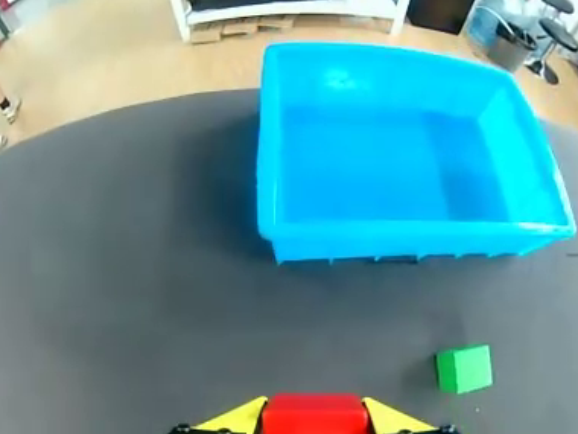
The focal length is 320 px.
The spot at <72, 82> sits 142 centimeters from the camera.
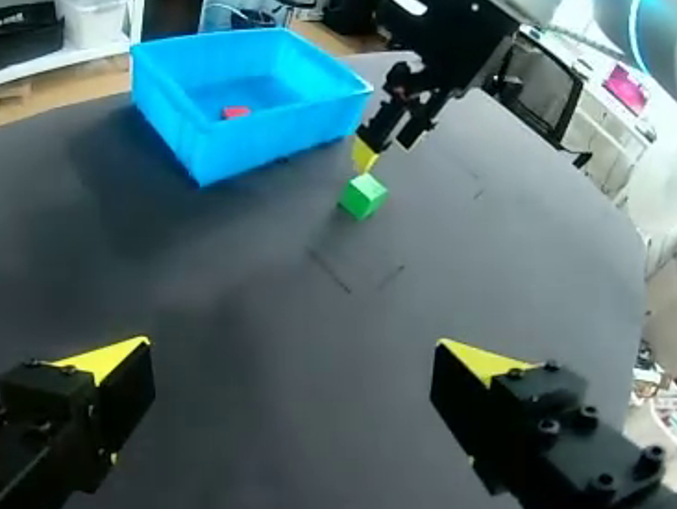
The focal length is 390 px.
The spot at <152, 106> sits 33 centimeters from the camera.
